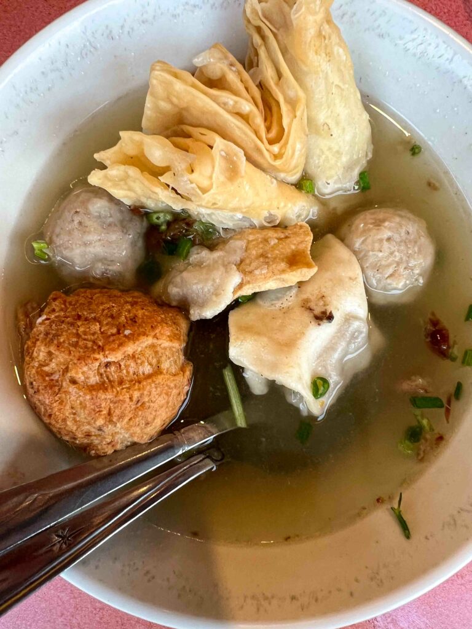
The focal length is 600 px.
How much distance separates the camera from the tofu piece at [307, 330]? Give it in cm. Answer in a sentence.
Answer:
Its depth is about 20.4 cm.
How much distance separates the camera from the round meatball at [106, 368]? Give it in cm. Answer in a sentence.
Answer:
Its depth is about 18.3 cm.
How much distance separates the camera from the sliced green onion at [234, 397]? Give it in cm. Answer in a sentence.
Answer:
Its depth is about 22.0 cm.
How much distance separates the camera from the pale meatball at [95, 238]? Give it in cm. Answer in a sentence.
Answer:
Its depth is about 20.5 cm.
How much distance separates the camera from the steamed dumpling wrapper at [198, 180]? Give it in cm. Answer in a sentence.
Answer:
Its depth is about 18.8 cm.
How much distance separates the camera from the spot at pixel [35, 15]? Give it in cm. Answer in a sentence.
Answer:
Its depth is about 22.8 cm.
